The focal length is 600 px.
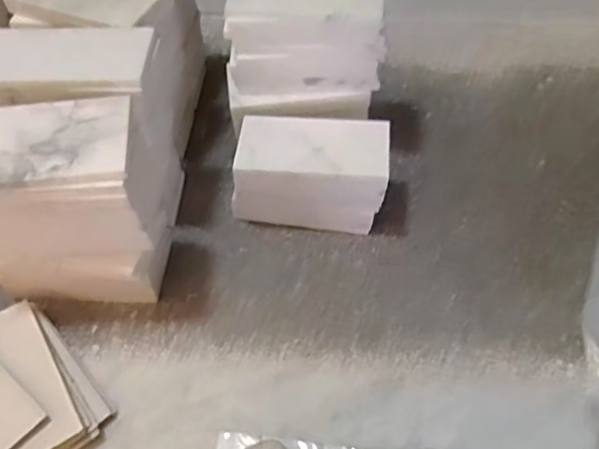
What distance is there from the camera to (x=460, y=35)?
0.875m

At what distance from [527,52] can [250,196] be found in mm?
488

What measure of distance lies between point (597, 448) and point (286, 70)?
45.3cm

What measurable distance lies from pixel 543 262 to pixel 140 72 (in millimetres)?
437

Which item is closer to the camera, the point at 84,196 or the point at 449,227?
the point at 84,196

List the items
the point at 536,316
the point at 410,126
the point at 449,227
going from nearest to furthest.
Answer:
the point at 536,316, the point at 449,227, the point at 410,126

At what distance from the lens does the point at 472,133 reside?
741 mm

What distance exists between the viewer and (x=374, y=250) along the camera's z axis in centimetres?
63.2

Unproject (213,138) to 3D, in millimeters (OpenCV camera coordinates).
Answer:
(-109, -109, 762)

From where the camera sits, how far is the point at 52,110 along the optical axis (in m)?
0.479

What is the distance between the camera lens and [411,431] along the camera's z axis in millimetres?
503

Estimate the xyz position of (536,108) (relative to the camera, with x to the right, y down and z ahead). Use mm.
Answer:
(305, -149, 768)

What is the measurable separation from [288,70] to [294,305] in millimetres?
245

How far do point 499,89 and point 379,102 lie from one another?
16.5cm

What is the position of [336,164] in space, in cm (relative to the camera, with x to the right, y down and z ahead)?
(3.7, -5.8, 58.3)

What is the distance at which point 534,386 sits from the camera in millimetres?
529

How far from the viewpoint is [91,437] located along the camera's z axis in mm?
493

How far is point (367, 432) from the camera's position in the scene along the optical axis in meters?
0.502

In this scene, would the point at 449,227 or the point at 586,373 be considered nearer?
the point at 586,373

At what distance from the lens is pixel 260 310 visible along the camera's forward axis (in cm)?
59.4

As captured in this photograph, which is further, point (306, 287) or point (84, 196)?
point (306, 287)

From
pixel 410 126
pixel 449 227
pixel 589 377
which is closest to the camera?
pixel 589 377

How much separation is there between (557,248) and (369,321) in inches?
8.65
